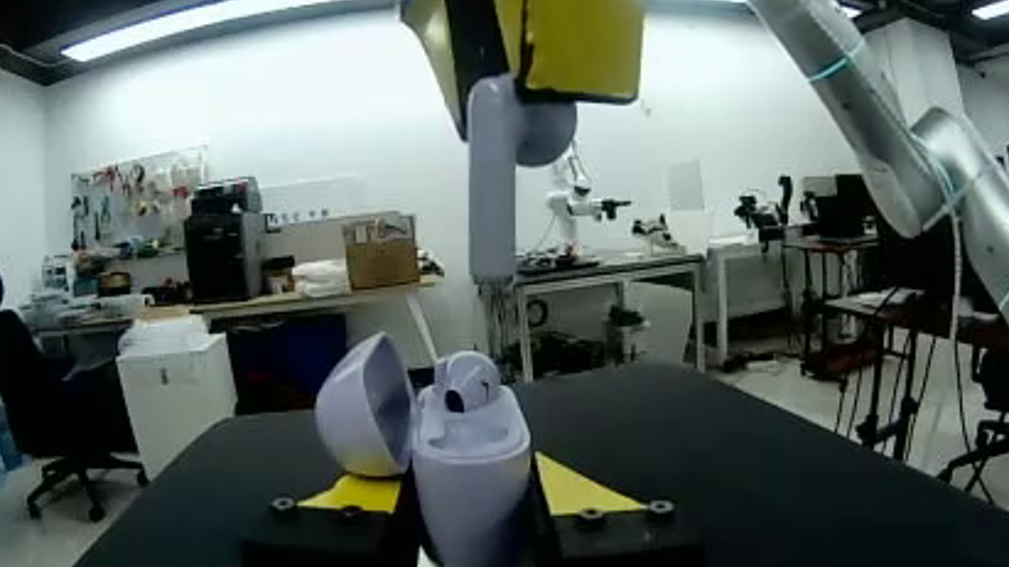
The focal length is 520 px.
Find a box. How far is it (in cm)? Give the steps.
Position in the image: (381, 246)
Edge pixels: (347, 255), (416, 246)
Span in pixels = sqrt((416 - 347)**2 + (255 - 246)**2) = 70 px
Physical span ~ 33.2 cm
Depth = focal length * physical span / span in pixels = 520 * 33.2 / 70 = 246.6 cm
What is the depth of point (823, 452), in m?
0.375
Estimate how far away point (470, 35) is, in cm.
8.7
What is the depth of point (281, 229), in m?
2.938
